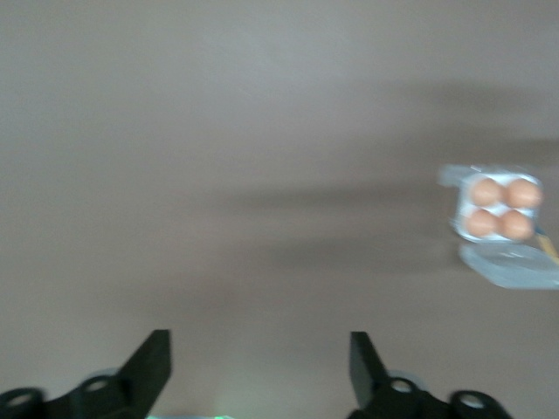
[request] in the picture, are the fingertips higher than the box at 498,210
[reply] No.
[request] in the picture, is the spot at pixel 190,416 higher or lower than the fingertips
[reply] The spot at pixel 190,416 is lower in the picture.
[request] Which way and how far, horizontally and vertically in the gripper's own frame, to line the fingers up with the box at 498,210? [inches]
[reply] Move the gripper 12.3 inches right and 1.5 inches up.
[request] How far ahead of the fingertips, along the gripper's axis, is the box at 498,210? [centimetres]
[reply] Approximately 31.2 centimetres.
